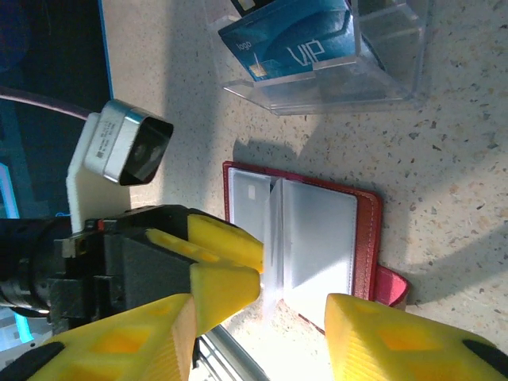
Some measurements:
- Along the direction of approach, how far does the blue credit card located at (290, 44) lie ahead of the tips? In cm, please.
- 9.9 cm
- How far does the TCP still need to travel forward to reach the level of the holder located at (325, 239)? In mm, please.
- 89 mm
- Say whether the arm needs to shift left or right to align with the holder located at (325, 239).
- right
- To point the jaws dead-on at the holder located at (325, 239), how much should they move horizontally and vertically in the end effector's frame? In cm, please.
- 4.1 cm to the right, then 3.6 cm down
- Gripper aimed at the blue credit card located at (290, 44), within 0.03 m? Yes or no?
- no
